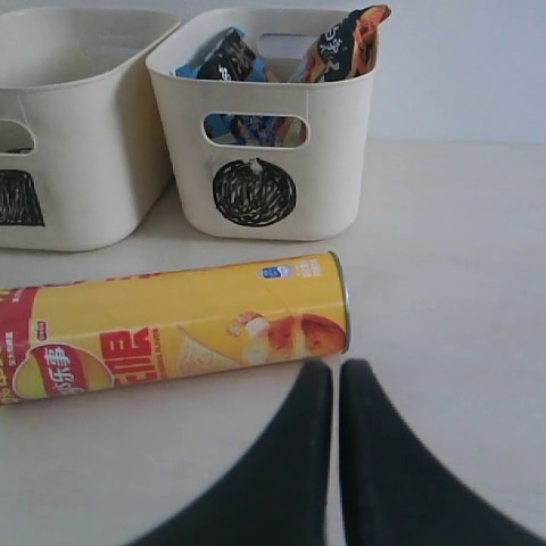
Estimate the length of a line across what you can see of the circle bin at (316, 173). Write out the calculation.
Actual span ≈ 15.8 cm
Edges: (163, 123), (367, 123)
Span in pixels = 367 - 163 = 204 px
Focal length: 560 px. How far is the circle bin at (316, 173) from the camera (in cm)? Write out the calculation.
Depth = focal length * actual span / span in pixels = 560 * 15.8 / 204 = 43.4 cm
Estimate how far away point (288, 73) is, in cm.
62.0
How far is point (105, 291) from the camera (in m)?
0.324
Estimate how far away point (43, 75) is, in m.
0.579
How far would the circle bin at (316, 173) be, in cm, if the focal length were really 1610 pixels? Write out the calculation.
Depth = focal length * actual span / span in pixels = 1610 * 15.8 / 204 = 124.7 cm
